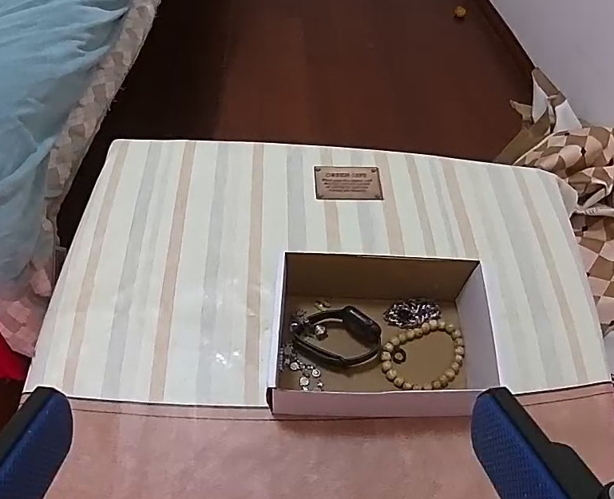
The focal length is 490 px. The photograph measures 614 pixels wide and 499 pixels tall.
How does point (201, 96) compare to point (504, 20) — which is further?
point (504, 20)

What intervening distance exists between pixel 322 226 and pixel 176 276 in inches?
6.23

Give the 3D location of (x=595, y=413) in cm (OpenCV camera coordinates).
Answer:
(28.4, 15.8, 40.1)

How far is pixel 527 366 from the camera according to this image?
0.429m

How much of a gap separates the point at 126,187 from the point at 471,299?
387 mm

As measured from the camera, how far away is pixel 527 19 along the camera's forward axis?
4.557ft

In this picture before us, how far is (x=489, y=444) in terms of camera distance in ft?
0.333

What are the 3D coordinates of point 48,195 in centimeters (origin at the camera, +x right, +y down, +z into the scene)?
(-32.2, -6.8, 55.0)

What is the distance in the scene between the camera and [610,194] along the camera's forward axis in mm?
851

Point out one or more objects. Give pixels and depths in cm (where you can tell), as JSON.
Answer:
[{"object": "black band", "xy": [338, 338]}, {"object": "wooden bead bracelet", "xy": [423, 355]}, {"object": "table", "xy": [178, 265], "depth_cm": 47.4}, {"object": "dark chain", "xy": [411, 311]}, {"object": "small brown plaque", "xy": [350, 184], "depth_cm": 54.6}]

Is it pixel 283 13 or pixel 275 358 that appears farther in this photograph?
pixel 283 13

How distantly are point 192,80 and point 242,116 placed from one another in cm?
23.6

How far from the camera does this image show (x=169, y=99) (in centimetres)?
131.6

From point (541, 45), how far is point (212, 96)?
1.029m

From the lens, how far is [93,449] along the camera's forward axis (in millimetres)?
364

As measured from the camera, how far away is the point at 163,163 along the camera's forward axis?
0.553 m

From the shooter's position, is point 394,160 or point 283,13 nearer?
point 394,160

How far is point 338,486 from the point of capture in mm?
363
